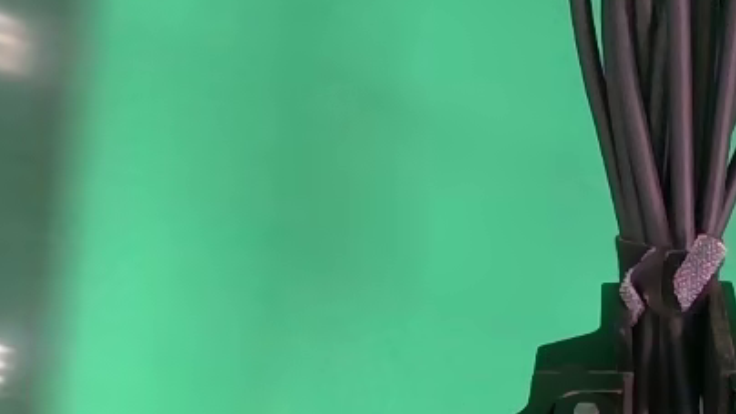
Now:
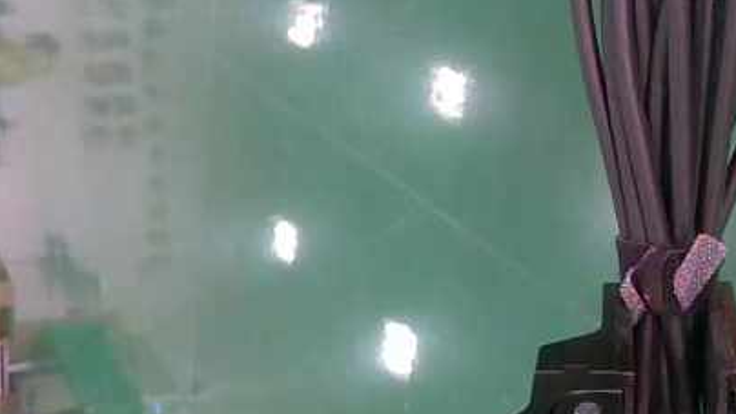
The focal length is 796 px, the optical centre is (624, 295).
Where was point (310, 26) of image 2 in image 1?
out of view
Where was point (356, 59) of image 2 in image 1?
out of view
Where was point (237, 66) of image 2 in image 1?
out of view
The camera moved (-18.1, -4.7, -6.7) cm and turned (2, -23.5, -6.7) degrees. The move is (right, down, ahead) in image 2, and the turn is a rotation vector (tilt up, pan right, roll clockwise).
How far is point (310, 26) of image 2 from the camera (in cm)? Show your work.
In image 1: out of view, so can't triangulate
Depth by eye ≈ 79.5 cm
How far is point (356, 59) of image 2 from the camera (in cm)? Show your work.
In image 1: out of view, so can't triangulate
Depth by eye ≈ 74.7 cm
